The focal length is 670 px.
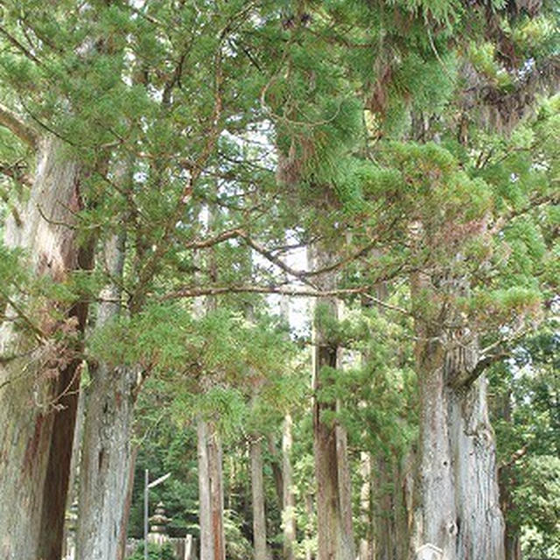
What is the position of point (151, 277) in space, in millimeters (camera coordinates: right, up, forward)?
(-773, 13, 4035)

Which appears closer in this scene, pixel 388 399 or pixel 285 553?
pixel 388 399

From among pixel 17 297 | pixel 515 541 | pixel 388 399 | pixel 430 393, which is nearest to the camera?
pixel 17 297

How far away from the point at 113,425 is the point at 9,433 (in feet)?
2.21

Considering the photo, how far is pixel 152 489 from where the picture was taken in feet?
63.8

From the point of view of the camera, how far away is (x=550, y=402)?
1409cm

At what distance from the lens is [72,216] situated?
4766 millimetres

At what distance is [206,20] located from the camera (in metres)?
3.26

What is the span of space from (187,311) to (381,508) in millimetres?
10546

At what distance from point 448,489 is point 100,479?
3.30m

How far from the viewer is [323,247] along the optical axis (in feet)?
13.3

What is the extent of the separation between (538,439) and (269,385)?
34.7ft

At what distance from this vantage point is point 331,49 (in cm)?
371

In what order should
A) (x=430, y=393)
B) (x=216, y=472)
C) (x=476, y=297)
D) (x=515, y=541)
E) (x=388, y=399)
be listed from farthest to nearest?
(x=515, y=541)
(x=216, y=472)
(x=388, y=399)
(x=430, y=393)
(x=476, y=297)

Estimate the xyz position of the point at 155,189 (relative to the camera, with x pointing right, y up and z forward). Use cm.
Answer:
(-68, 50, 366)

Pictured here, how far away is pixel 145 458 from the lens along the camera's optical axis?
1967 centimetres

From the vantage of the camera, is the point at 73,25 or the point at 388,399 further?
the point at 388,399

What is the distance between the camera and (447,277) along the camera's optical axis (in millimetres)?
5148

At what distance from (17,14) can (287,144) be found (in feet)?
6.69

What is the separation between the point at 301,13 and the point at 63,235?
2488 millimetres

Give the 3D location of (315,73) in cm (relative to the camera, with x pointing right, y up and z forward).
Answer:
(18, 108, 348)

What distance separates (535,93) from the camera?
5.53 metres

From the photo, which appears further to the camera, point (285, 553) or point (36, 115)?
point (285, 553)
